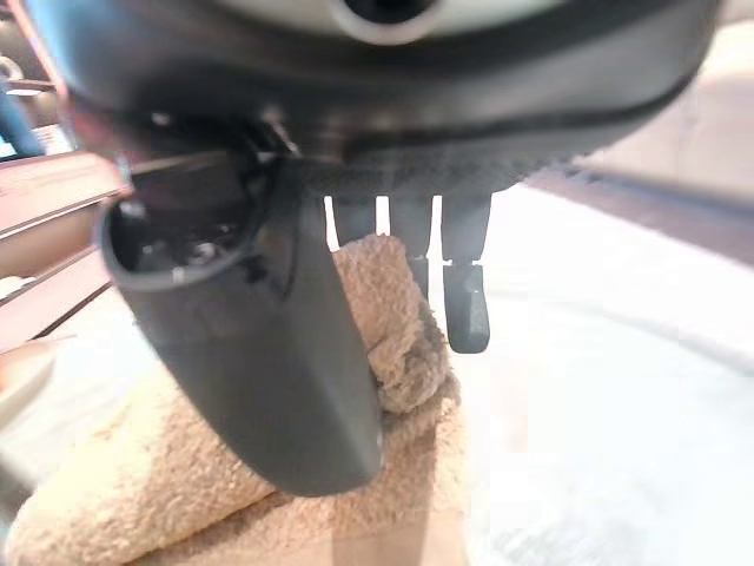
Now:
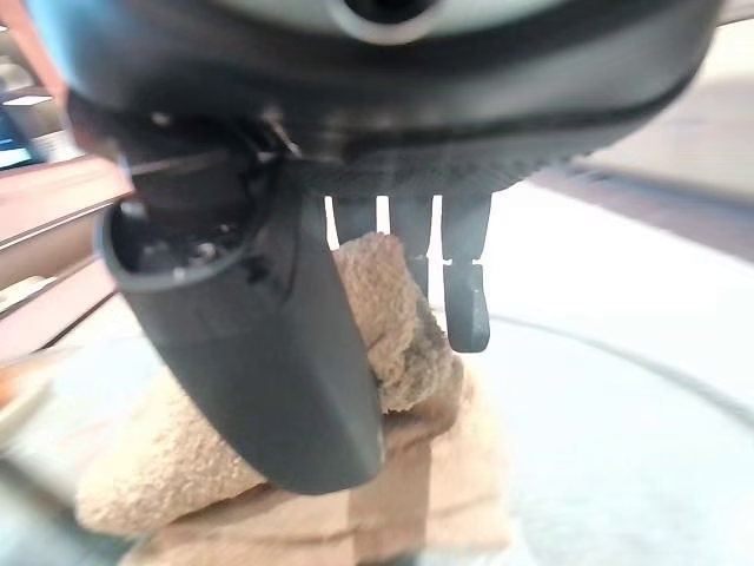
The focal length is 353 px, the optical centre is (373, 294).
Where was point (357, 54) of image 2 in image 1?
on the gripper
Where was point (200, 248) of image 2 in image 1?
on the gripper
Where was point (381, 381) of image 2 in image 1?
moved
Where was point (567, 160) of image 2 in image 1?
on the gripper
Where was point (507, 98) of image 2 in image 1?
on the gripper
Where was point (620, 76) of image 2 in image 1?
on the gripper
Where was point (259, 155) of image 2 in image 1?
on the gripper
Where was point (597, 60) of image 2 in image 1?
on the gripper
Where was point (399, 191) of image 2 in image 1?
on the gripper
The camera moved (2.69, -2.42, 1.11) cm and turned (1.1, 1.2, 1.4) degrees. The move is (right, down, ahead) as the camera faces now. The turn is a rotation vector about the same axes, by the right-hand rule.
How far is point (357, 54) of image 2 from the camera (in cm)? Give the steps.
Match in image 1: it moves with the camera, so can't triangulate
Depth by eye ≈ 4.5 cm
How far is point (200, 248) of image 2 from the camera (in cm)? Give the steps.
Match in image 1: it moves with the camera, so can't triangulate
Depth by eye ≈ 5.3 cm
